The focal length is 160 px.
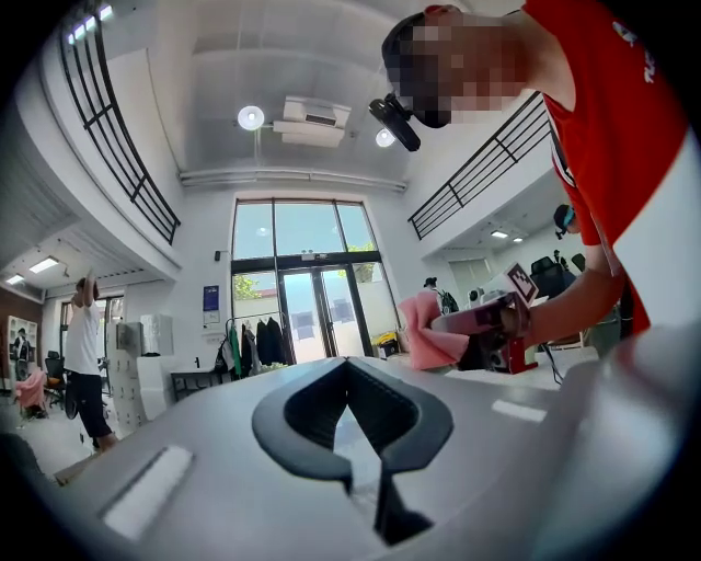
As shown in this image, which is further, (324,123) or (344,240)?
(344,240)

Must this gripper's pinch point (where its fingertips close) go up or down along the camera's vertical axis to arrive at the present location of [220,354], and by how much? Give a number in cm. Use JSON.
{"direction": "down", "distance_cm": 118.8}

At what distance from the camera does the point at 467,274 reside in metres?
5.300

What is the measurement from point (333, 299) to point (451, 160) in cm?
455.8

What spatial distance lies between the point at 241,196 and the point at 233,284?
2304mm

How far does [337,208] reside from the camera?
4.555 meters

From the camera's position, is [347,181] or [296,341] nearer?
[296,341]

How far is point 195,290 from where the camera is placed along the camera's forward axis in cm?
239.9

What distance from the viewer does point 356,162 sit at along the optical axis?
178.02 inches

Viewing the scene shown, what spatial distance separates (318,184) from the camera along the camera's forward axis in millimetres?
4226

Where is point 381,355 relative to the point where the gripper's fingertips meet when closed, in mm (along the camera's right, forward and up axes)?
(779, 3166, -1642)

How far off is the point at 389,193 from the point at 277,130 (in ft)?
12.565

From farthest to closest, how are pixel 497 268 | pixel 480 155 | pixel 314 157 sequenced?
pixel 497 268 > pixel 314 157 > pixel 480 155

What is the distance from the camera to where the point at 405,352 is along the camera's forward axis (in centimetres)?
316.6

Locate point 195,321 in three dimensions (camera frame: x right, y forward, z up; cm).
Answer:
(-260.4, 223.7, -79.1)

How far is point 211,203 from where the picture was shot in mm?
3043

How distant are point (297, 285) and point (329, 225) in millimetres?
1866

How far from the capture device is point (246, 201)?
3.679 meters

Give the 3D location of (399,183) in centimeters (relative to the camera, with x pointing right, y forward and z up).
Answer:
(177.0, 480.8, 303.1)

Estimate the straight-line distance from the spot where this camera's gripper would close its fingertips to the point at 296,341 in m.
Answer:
3.334

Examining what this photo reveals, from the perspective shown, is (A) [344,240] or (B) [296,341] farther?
(A) [344,240]

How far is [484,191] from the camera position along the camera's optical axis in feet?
8.850

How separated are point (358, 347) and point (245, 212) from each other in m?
4.205

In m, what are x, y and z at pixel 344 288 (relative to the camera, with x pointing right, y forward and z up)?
(-0.011, 3.773, -0.284)

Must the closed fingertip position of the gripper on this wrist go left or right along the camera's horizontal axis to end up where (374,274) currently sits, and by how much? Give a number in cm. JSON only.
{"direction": "right", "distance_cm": 73.7}

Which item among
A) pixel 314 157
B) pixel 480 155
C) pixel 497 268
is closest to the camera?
pixel 480 155

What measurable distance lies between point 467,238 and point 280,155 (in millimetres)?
5684
